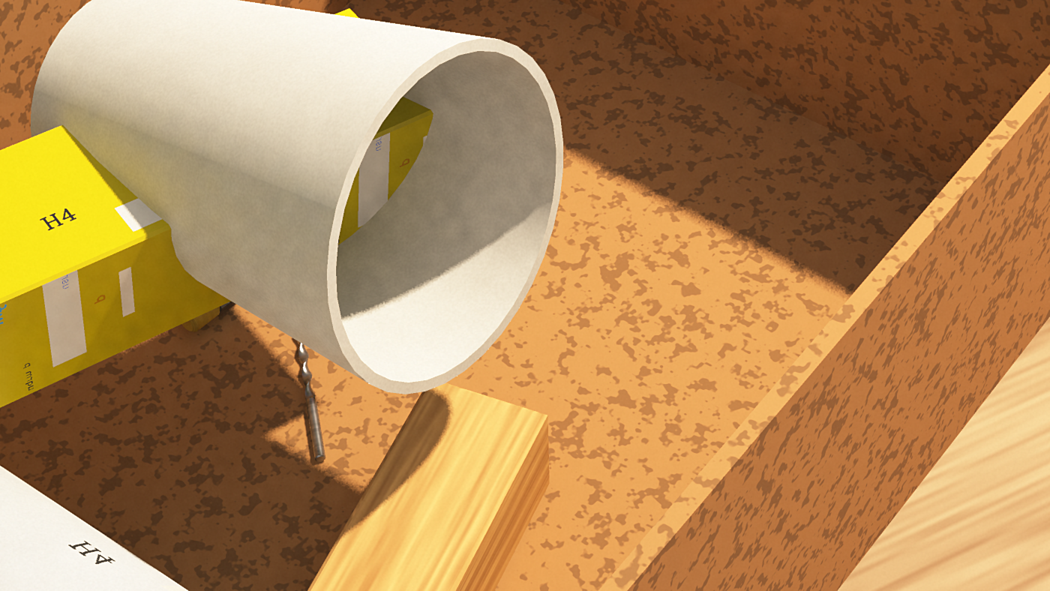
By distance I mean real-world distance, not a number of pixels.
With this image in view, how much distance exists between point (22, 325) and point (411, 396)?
0.140 meters

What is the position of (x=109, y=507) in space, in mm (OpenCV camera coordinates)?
(-114, 58, 615)

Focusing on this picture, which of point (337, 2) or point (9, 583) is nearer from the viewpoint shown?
point (9, 583)

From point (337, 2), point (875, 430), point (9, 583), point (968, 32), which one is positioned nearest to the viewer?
point (9, 583)

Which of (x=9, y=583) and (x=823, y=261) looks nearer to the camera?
(x=9, y=583)

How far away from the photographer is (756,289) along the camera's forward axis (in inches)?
26.07

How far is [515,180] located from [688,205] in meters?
0.129

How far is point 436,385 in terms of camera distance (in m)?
0.547

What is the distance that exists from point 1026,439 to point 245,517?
0.717 ft

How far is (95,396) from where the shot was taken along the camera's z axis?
64.1 cm

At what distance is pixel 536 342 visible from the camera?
25.61 inches

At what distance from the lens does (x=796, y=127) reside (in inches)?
27.83

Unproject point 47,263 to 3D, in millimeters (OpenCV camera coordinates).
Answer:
(-113, -8, 529)

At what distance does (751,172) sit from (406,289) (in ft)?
0.531

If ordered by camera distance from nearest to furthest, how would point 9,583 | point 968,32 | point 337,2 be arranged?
point 9,583, point 968,32, point 337,2

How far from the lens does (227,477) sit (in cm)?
62.1

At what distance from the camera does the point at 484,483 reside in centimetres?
57.7

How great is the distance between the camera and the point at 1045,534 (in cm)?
60.5

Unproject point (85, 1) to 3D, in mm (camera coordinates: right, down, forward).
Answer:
(-125, -84, 637)

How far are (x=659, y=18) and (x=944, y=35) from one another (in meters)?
0.109

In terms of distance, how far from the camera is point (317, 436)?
626 mm

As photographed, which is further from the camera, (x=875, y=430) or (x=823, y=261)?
(x=823, y=261)

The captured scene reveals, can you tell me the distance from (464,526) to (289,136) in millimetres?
118
